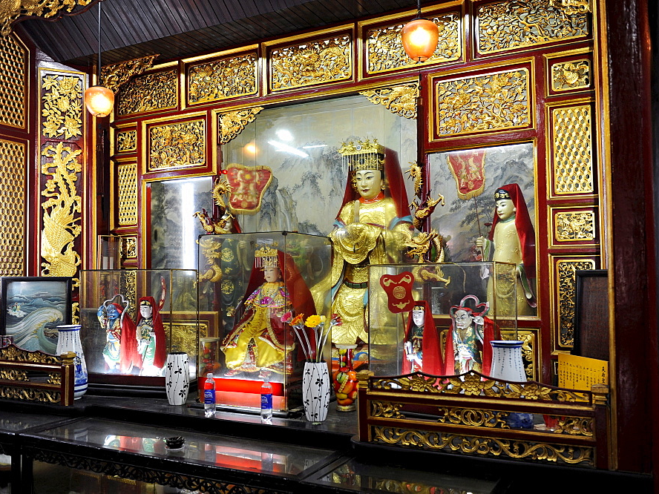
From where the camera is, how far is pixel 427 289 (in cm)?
331

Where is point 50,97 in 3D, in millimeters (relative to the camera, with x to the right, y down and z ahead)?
(-2654, -1425, 5693)

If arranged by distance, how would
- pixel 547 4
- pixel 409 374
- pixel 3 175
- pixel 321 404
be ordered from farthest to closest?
pixel 3 175, pixel 547 4, pixel 321 404, pixel 409 374

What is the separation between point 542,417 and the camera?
2877 mm

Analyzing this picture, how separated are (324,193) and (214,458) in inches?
107

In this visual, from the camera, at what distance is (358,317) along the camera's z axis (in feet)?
15.7

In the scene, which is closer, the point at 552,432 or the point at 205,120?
the point at 552,432

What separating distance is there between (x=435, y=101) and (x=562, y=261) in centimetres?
158

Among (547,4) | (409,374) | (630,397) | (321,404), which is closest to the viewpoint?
(630,397)

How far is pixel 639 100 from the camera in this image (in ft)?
7.60

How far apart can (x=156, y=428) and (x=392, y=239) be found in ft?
7.52

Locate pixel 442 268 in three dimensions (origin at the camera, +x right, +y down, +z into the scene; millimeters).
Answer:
(635, 123, 3319)

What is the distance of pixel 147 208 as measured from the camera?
5.91 m

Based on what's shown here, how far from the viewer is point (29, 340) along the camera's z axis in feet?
17.0

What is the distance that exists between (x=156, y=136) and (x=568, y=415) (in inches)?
186

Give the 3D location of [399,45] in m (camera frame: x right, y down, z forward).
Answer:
(0.57, -1.65, 4.84)

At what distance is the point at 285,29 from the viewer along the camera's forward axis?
5.14 meters

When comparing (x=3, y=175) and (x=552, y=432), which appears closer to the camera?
(x=552, y=432)

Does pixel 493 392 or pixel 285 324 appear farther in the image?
pixel 285 324

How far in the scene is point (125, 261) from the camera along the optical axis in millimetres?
6024

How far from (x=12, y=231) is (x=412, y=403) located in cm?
421

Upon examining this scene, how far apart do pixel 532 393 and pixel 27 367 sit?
10.5 feet

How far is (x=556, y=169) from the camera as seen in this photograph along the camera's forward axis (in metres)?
4.28
